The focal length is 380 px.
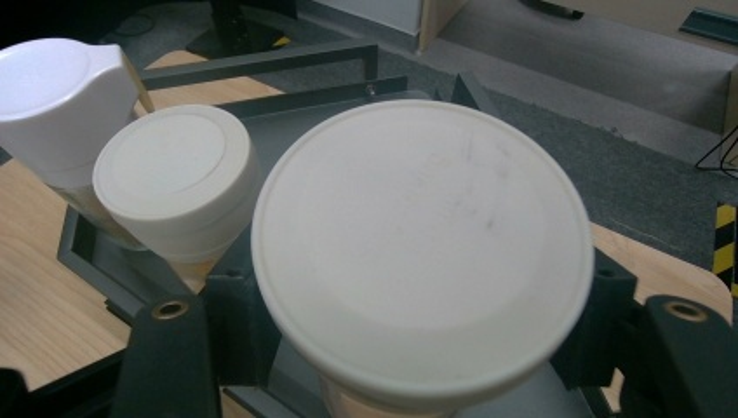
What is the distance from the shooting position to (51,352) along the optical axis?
0.32 meters

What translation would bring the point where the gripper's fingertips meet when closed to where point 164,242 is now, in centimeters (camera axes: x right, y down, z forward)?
(-7.7, 0.5, 1.4)

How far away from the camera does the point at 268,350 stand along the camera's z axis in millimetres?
77

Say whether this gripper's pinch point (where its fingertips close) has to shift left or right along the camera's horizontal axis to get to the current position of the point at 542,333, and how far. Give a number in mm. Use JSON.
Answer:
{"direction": "right", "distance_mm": 18}

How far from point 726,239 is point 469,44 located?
1121mm

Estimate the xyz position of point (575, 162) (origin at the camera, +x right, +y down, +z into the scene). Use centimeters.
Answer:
(66.6, -14.9, 121.3)

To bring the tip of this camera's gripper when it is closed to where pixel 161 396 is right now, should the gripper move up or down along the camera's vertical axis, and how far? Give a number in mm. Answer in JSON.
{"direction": "down", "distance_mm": 18}

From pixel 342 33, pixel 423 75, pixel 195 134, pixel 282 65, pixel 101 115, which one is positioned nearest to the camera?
pixel 195 134

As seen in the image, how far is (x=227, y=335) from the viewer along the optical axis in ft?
0.24

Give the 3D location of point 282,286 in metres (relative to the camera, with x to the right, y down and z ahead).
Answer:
(-0.014, 0.013, 0.063)

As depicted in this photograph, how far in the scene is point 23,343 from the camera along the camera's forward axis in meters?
0.32

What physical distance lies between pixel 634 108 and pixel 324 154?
1.64 meters

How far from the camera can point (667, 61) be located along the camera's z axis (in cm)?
151.4

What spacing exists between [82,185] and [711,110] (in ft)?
6.00

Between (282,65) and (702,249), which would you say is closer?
(282,65)

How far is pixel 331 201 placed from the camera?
72 mm

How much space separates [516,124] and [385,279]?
1.39 metres

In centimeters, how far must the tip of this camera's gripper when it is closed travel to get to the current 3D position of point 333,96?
23.8

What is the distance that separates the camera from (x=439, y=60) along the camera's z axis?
1.56 metres

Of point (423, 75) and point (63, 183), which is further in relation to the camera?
point (423, 75)

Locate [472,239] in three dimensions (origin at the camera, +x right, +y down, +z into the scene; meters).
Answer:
(0.018, 0.005, 0.067)

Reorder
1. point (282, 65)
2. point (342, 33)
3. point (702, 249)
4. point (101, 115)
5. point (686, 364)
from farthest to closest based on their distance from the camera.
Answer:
1. point (342, 33)
2. point (702, 249)
3. point (282, 65)
4. point (101, 115)
5. point (686, 364)

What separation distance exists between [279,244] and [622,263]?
16.09 inches

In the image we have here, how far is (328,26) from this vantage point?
1.72 meters

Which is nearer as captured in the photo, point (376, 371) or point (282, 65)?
point (376, 371)

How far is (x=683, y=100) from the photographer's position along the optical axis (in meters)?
1.38

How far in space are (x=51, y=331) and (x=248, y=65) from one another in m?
0.29
